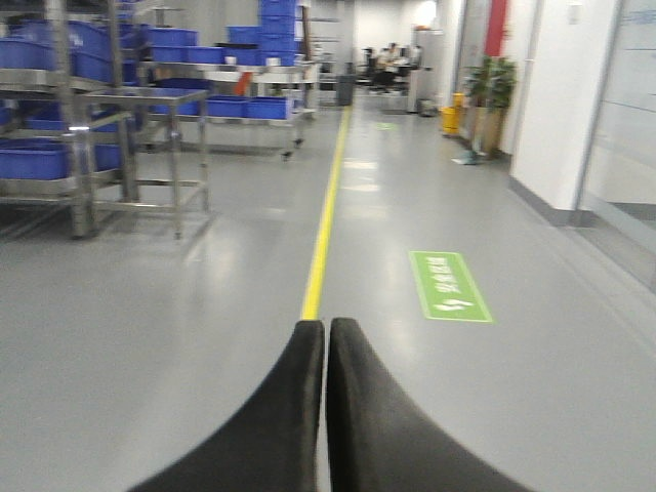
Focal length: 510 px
the spot at pixel (x=591, y=270) vs the spot at pixel (x=549, y=320) farther ... The spot at pixel (x=591, y=270).
the spot at pixel (x=584, y=257) vs the spot at pixel (x=114, y=475) farther ... The spot at pixel (x=584, y=257).
the spot at pixel (x=245, y=316) vs the spot at pixel (x=192, y=375) farther ... The spot at pixel (x=245, y=316).
depth to the spot at pixel (x=39, y=313) ... 6.5 ft.
real distance the spot at pixel (x=114, y=475) to the spot at pixel (x=584, y=257) ... 8.2 ft.
Distance (the spot at pixel (x=192, y=375), the spot at pixel (x=245, y=316)) ... 1.4 ft.
